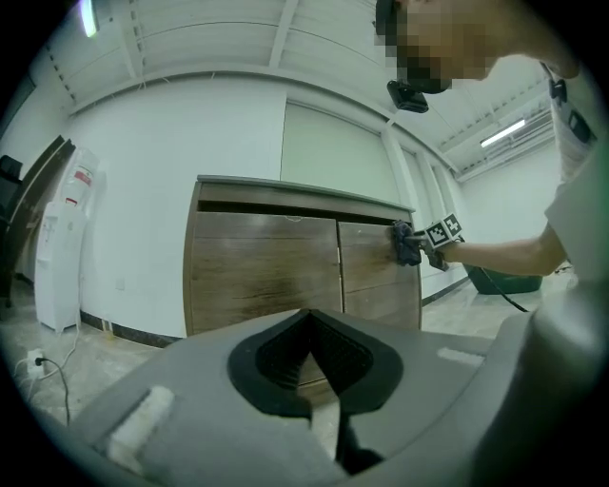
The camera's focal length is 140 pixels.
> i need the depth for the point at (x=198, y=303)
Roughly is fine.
0.25 m
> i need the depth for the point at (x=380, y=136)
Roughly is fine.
1.83 m
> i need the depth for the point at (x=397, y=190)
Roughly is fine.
1.65 m
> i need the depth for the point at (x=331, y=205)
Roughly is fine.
0.40 m
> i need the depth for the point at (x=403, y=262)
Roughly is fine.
0.46 m
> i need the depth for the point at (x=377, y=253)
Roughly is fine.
0.43 m
